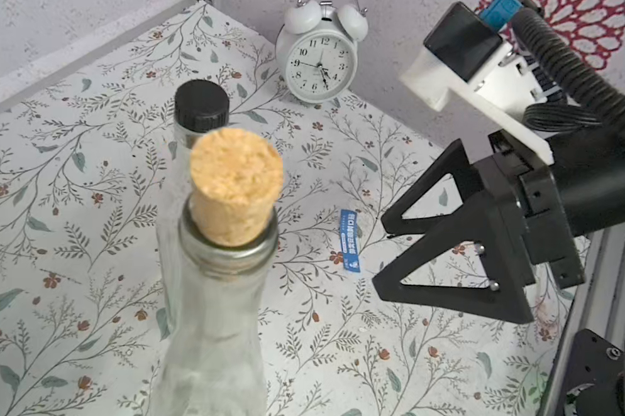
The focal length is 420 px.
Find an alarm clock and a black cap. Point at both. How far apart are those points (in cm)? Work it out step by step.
Alarm clock: at (322, 32), depth ≈ 54.0 cm
Black cap: at (200, 100), depth ≈ 22.0 cm
Difference in the image plane ≈ 20.6 cm
Depth difference = 54.0 - 22.0 = 32.0 cm
Total distance = √(difference in the image plane² + depth difference²) = √(20.6² + 32.0²) = 38.1 cm
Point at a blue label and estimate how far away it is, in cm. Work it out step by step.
Location: (347, 231)
Edge pixels: (346, 209), (351, 271)
Size in the image = √((351 - 346)² + (271 - 209)²) = 62 px
True size ≈ 7.3 cm
Distance = focal length × true size / size in the image = 420 × 7.3 / 62 = 49.5 cm
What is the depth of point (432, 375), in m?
0.437
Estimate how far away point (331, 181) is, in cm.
55.4
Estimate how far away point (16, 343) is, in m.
0.396
